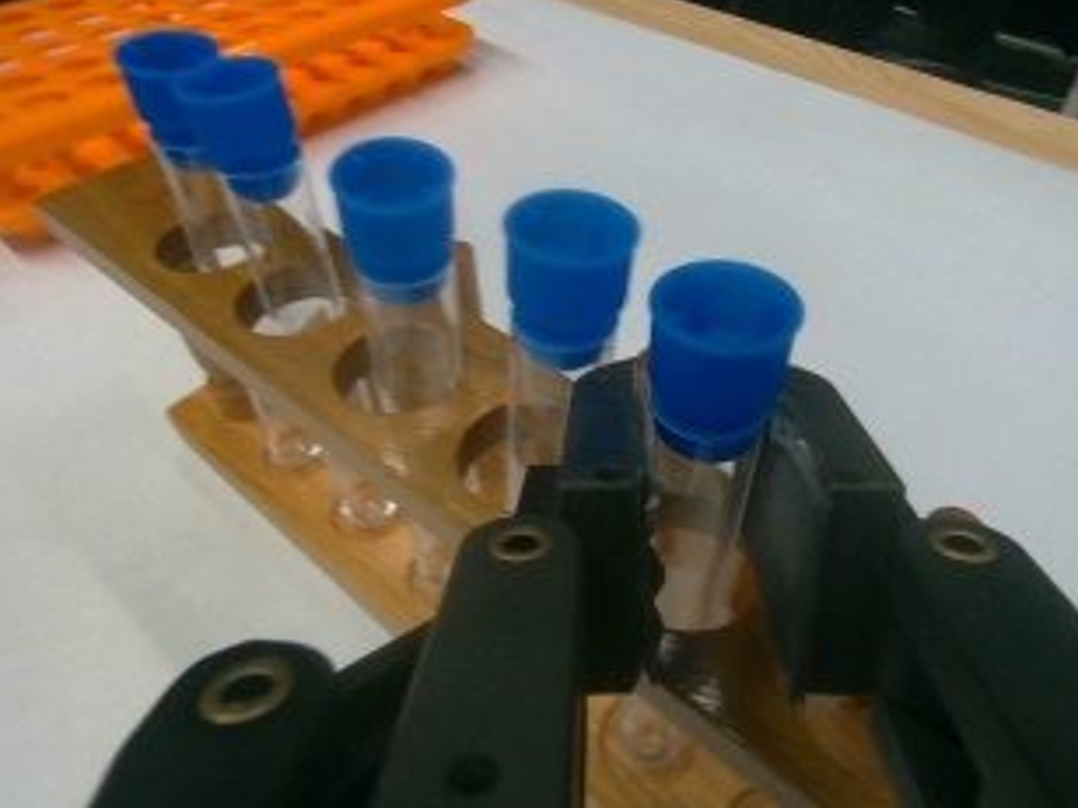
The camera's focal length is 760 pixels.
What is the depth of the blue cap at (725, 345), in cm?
7.8
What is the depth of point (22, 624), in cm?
18.9
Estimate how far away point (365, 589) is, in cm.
18.3
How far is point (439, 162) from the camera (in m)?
0.10
